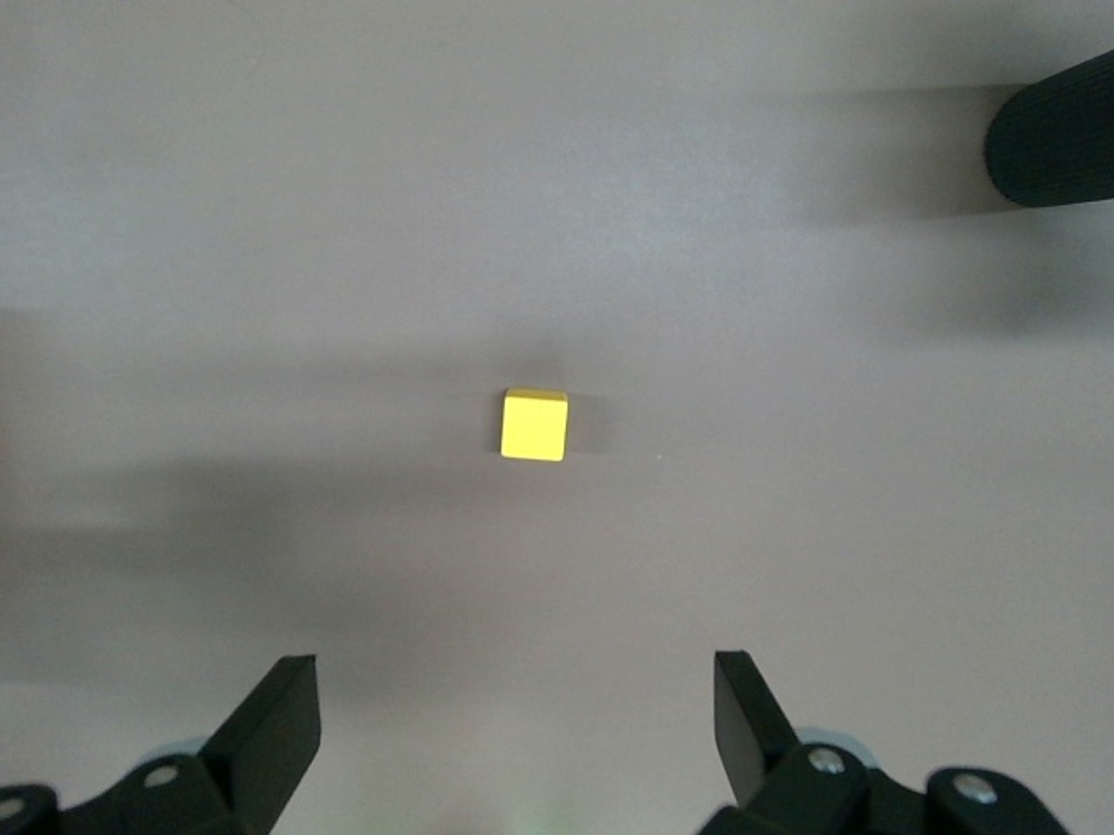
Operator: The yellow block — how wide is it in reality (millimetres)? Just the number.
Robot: 50
